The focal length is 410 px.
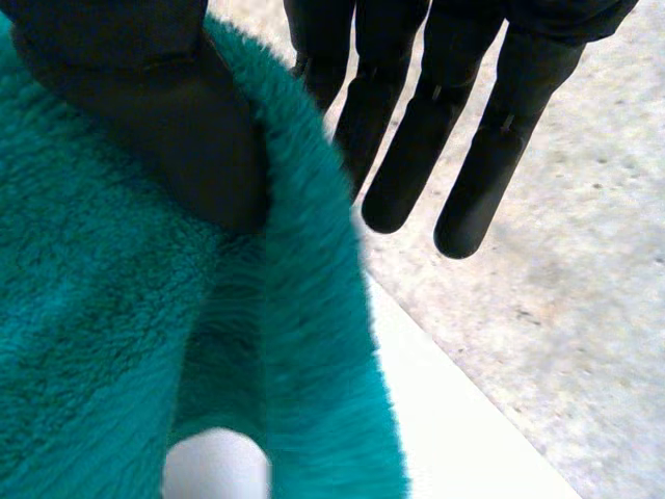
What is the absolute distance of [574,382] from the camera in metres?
0.469

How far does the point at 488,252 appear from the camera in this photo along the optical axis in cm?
50.4

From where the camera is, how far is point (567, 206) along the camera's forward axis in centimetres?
45.3

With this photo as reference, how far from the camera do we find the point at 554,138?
0.446 m

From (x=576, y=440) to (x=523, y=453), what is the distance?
0.063 m

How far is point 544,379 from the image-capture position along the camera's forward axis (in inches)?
19.08

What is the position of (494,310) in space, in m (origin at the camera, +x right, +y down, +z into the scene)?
(0.206, 0.080, 0.509)

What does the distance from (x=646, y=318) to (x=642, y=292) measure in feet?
0.092

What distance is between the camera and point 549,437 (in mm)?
478

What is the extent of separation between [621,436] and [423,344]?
229 millimetres

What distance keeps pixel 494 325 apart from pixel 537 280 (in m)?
0.078

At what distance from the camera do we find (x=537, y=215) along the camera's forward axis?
0.470m

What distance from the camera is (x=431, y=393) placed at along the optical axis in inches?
17.90

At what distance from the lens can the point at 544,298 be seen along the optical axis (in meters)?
0.478

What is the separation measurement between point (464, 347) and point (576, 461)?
169mm

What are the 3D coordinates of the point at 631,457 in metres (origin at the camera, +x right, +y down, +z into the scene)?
(0.325, 0.227, 0.436)

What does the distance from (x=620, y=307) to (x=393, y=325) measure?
0.250 metres

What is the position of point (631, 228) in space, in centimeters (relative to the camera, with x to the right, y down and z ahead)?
(31.7, -1.9, 42.5)
